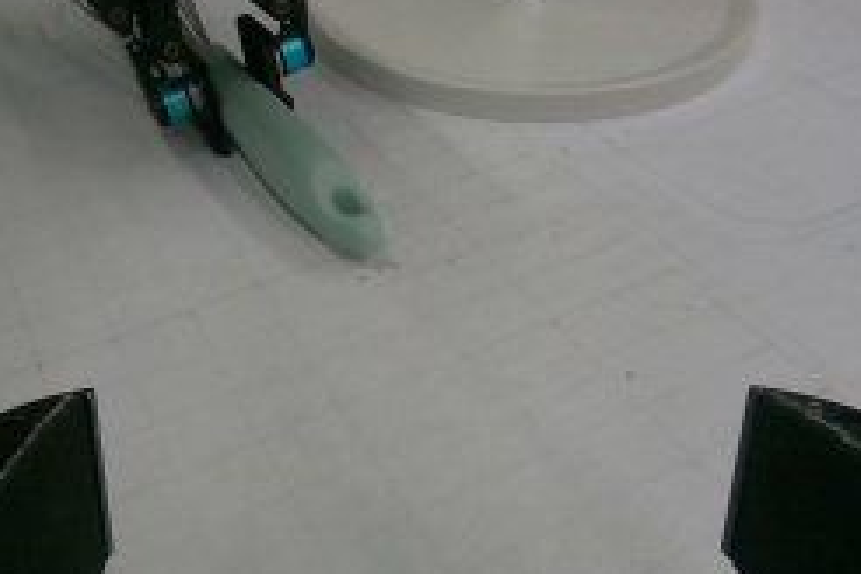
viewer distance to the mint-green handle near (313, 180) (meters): 0.250
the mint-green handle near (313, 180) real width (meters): 0.023
